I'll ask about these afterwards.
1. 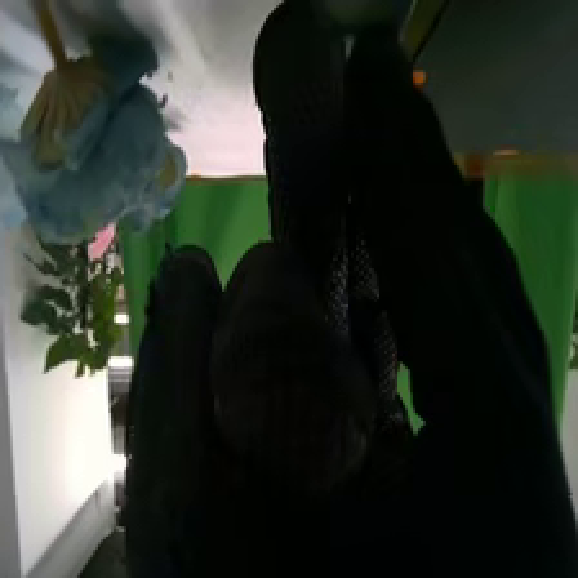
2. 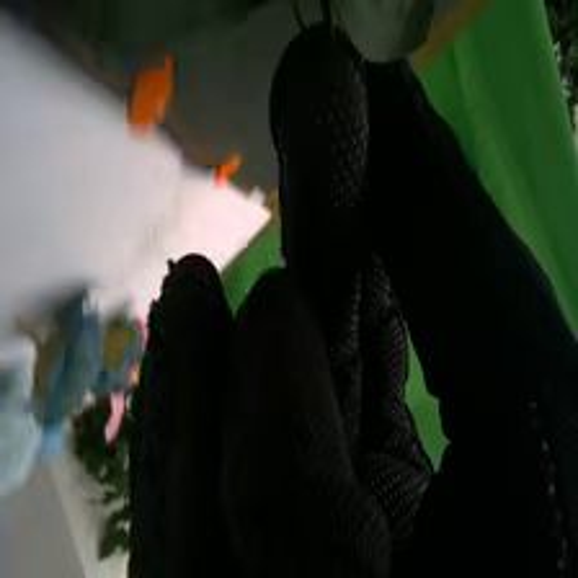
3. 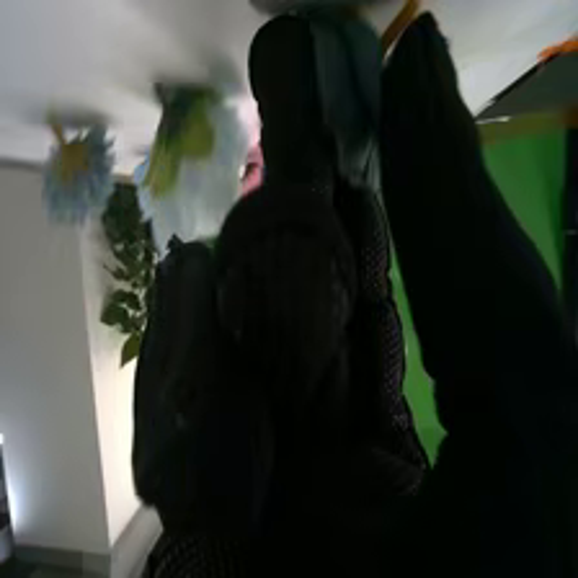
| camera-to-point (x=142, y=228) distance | 2.48 metres |
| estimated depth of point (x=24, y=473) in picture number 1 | 2.17 metres |
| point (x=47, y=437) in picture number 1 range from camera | 2.32 metres |
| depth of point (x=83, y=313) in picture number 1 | 2.40 metres |
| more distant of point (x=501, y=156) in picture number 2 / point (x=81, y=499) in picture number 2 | point (x=81, y=499) in picture number 2 |
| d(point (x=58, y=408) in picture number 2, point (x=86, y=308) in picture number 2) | 0.03 metres |
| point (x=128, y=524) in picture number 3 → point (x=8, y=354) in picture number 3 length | 1.26 metres |
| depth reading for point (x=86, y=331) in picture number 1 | 2.40 metres |
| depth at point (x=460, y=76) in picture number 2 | 1.23 metres |
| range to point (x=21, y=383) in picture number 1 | 2.15 metres |
